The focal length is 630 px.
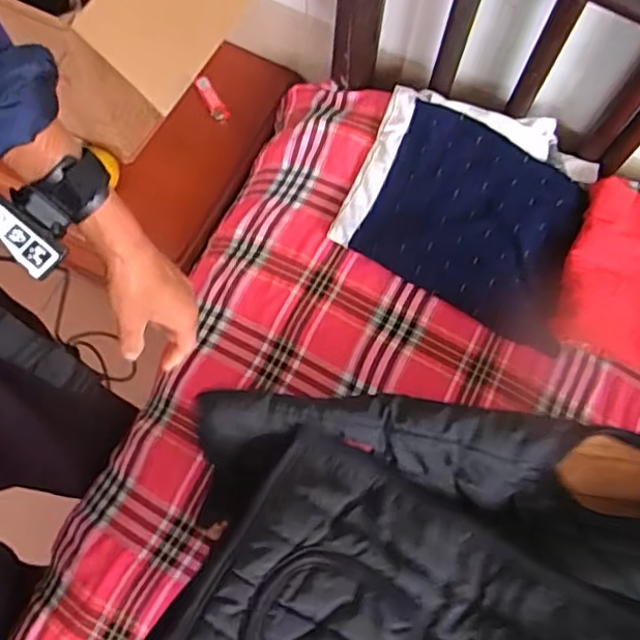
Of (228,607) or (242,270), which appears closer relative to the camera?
(228,607)

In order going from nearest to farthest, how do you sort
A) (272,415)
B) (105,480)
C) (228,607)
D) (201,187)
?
(228,607)
(272,415)
(105,480)
(201,187)

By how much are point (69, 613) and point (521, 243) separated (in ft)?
2.089

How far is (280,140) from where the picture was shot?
86.0 centimetres

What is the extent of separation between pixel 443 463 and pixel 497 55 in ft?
1.598

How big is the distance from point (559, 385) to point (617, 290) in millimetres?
127

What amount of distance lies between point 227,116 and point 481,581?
2.272 ft

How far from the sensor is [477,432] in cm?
57.4

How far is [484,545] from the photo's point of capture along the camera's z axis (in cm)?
57.3

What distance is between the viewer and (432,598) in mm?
556

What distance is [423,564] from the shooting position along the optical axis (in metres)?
0.565

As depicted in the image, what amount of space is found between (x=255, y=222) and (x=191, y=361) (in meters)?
0.201

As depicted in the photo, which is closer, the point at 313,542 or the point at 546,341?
the point at 313,542

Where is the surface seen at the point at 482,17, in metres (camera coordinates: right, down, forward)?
(0.183, -0.341, 0.717)

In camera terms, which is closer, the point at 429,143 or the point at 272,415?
the point at 272,415

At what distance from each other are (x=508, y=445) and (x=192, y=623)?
31.2 cm

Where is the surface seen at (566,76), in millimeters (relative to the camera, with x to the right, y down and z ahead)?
(295, -291, 758)

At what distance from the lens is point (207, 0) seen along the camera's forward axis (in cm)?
70.8

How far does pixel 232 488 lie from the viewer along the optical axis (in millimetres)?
632

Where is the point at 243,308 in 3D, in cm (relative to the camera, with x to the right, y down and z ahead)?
(-8.9, -1.3, 73.5)

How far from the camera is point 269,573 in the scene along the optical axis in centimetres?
53.6

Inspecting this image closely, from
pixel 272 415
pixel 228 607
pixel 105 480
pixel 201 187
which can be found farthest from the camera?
pixel 201 187

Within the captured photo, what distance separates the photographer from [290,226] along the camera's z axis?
77.6 centimetres
